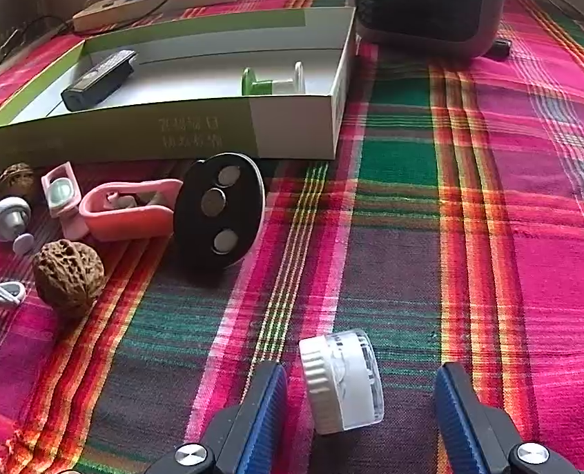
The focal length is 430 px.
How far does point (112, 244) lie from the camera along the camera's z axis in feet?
0.599

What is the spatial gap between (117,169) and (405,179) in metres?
0.154

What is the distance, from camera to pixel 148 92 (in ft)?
0.946

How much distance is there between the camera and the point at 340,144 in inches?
8.38

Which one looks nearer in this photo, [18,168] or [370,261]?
[370,261]

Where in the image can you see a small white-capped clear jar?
[343,380]

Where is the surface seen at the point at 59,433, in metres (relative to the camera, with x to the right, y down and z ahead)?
(-0.084, 0.065, 0.121)

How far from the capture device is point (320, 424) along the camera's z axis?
0.334 ft

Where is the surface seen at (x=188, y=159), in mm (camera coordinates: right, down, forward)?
(-55, -41, 218)

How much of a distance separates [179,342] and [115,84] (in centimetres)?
24.1

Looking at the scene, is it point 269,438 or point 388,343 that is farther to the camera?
point 388,343

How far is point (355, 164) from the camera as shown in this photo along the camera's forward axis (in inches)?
7.86

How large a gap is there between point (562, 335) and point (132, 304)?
6.30 inches

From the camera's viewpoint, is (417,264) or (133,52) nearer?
(417,264)

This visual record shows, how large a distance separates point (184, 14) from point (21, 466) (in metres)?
0.488

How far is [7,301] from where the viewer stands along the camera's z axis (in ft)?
0.527

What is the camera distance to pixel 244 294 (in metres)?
0.154

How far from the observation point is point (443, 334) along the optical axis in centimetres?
13.2
